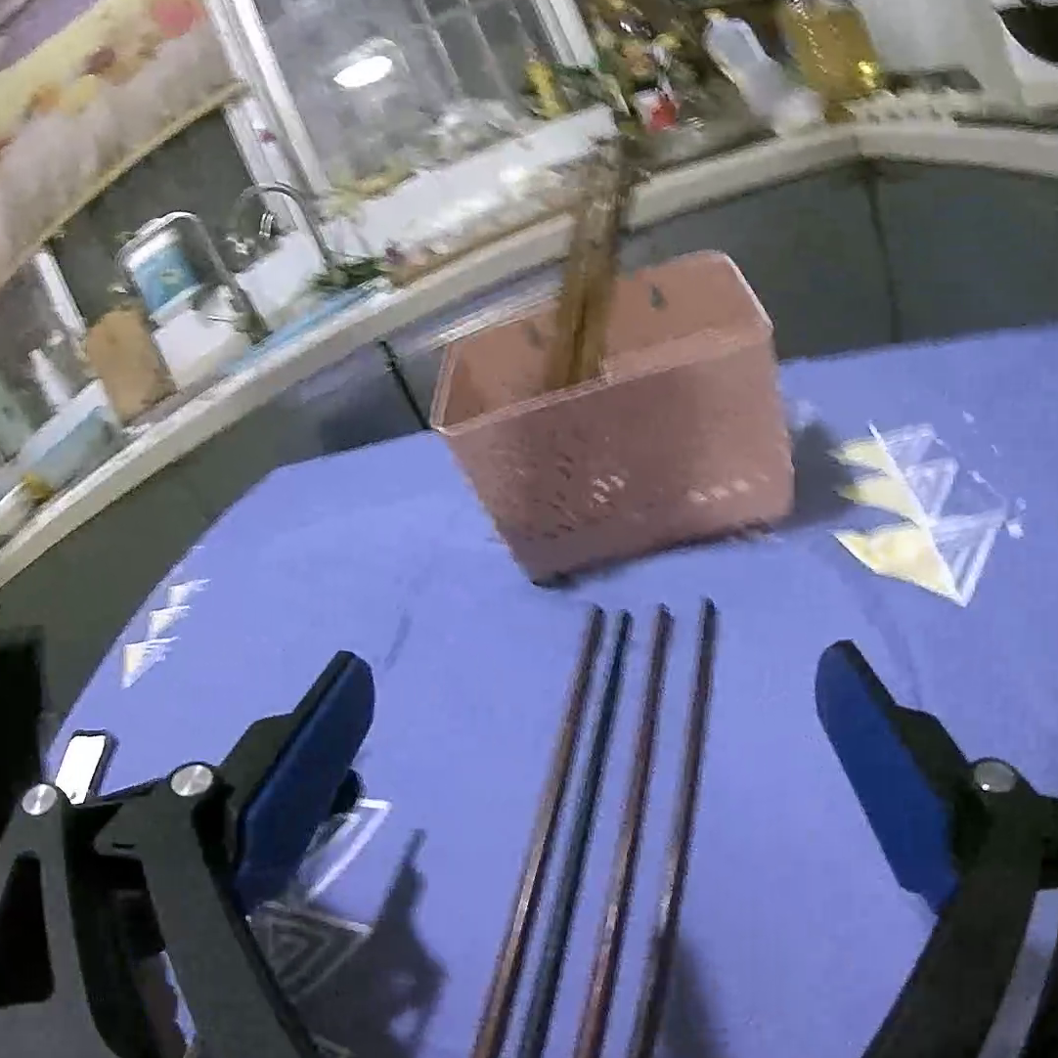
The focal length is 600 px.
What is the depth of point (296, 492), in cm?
58.8
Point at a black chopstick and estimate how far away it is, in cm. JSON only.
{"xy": [563, 914], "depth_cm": 17.9}
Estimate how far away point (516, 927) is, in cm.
17.9
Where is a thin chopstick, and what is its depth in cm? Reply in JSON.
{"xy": [661, 954], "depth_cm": 15.8}
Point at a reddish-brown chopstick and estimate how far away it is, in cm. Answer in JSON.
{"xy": [612, 937], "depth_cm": 16.6}
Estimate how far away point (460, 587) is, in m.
0.353
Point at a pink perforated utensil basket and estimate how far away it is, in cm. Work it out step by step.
Position in the image: (672, 447)
Opposite edges: (467, 477), (776, 372)
Apparent span = √((776 - 467)² + (477 - 372)²) = 326 px
Real span ≈ 15.4 cm
Distance = focal length × real span / apparent span = 600 × 15.4 / 326 = 28.3 cm
